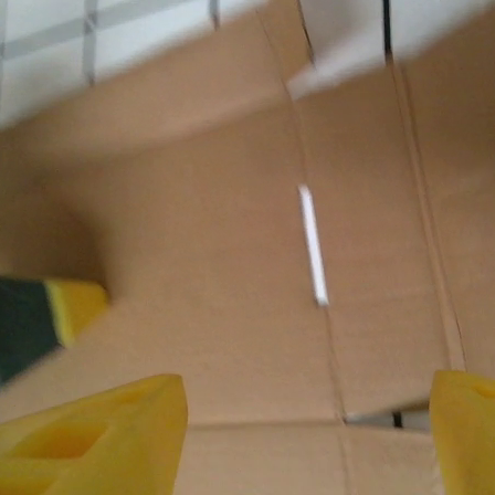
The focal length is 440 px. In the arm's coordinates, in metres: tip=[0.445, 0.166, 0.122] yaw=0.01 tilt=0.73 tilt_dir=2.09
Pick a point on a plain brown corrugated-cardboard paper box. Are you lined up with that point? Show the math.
Plain brown corrugated-cardboard paper box: pixel (157, 180)
Where the gripper would land if it went straight down: (406, 348)
Offset right in the picture ≈ -0.138 m
Offset up in the picture ≈ 0.093 m
Picture right, in the arm's axes = (cos(yaw), sin(yaw)) = (cos(0.01), sin(0.01)) = (1.000, 0.010)
Picture up, in the arm's axes = (-sin(yaw), cos(yaw)) = (-0.010, 1.000)
Move = offset right * picture right + offset up * picture up = -0.138 * (1.000, 0.010) + 0.093 * (-0.010, 1.000) = (-0.139, 0.092) m
New position = tip + move = (0.445, 0.166) + (-0.139, 0.092) = (0.306, 0.258) m
Distance to move = sqrt((-0.139)^2 + 0.092^2) = 0.167 m
Lined up (within 0.02 m)? 0.167 >= 0.02, so no
